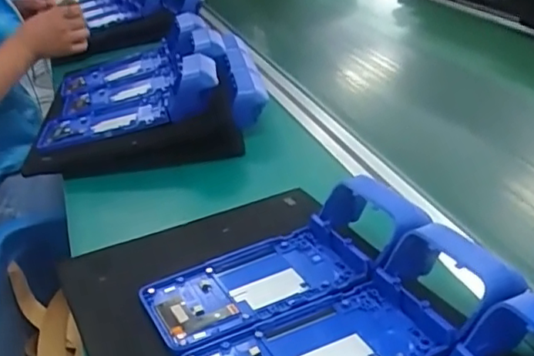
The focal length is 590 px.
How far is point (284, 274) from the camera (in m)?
0.439
